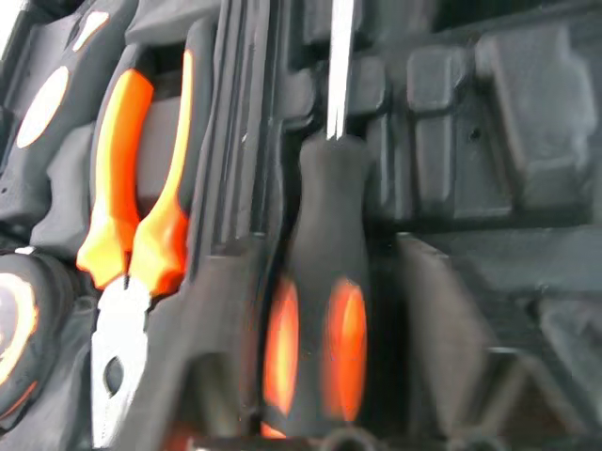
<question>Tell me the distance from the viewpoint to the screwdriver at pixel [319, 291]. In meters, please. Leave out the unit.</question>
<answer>0.075</answer>
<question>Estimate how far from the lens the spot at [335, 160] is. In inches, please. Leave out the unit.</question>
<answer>3.4</answer>
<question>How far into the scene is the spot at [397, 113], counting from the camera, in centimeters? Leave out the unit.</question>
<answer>10.5</answer>
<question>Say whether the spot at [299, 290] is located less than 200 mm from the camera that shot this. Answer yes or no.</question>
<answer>yes</answer>
